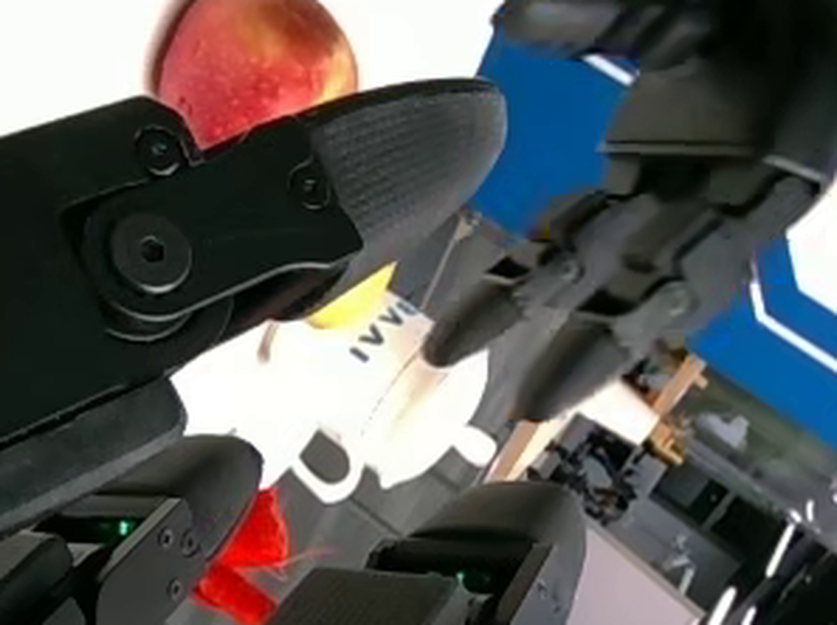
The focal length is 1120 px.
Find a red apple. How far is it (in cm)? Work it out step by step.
Pixel: (252, 54)
Endpoints: (160, 85), (334, 20)
Apparent span = √((334 - 160)² + (85 - 20)²) = 186 px
Physical span ≈ 6.4 cm
Depth = focal length × physical span / apparent span = 1120 × 6.4 / 186 = 38.5 cm
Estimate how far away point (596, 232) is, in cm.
38.1
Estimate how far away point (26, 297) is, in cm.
7.5
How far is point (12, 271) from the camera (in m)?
0.07
